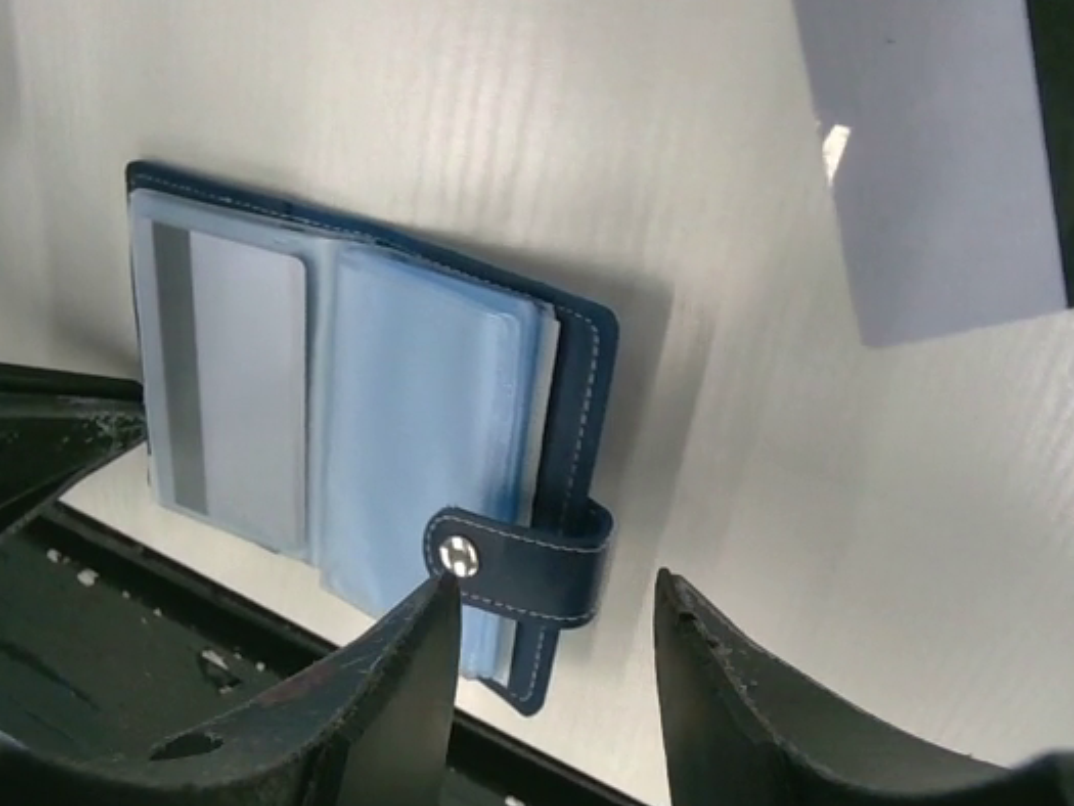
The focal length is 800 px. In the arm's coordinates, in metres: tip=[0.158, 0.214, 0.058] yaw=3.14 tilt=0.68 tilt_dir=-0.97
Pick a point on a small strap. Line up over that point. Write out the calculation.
Small strap: pixel (539, 577)
Spot straight below the gripper: (594, 556)
Offset right in the image: about -0.011 m
Offset up in the image: about -0.005 m
Image right, in the arm's axes = (cos(yaw), sin(yaw)) = (cos(3.14), sin(3.14)) = (-1.000, 0.002)
Image up, in the arm's axes = (-sin(yaw), cos(yaw)) = (-0.002, -1.000)
Move = offset right * image right + offset up * image up = -0.011 * (-1.000, 0.002) + (-0.005) * (-0.002, -1.000) = (0.011, 0.005) m
Target = tip + move = (0.158, 0.214) + (0.011, 0.005) = (0.169, 0.219) m
Length of the move = sqrt(0.011^2 + 0.005^2) = 0.012 m
Lined up to begin with (within 0.02 m)? 0.012 < 0.02, so yes
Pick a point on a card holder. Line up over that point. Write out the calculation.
Card holder: pixel (375, 404)
Spot straight below the gripper: (594, 556)
Offset right in the image: about -0.069 m
Offset up in the image: about 0.021 m
Image right, in the arm's axes = (cos(yaw), sin(yaw)) = (cos(3.14), sin(3.14)) = (-1.000, 0.002)
Image up, in the arm's axes = (-sin(yaw), cos(yaw)) = (-0.002, -1.000)
Move = offset right * image right + offset up * image up = -0.069 * (-1.000, 0.002) + 0.021 * (-0.002, -1.000) = (0.069, -0.021) m
Target = tip + move = (0.158, 0.214) + (0.069, -0.021) = (0.227, 0.193) m
Length of the move = sqrt(0.069^2 + (-0.021)^2) = 0.072 m
Lined up to begin with (within 0.02 m)? 0.072 >= 0.02, so no
